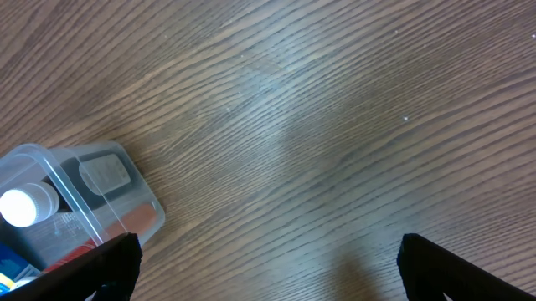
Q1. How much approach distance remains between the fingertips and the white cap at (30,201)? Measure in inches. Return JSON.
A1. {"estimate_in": 3.5}

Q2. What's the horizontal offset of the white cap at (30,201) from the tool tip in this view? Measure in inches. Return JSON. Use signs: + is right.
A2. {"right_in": -6.8}

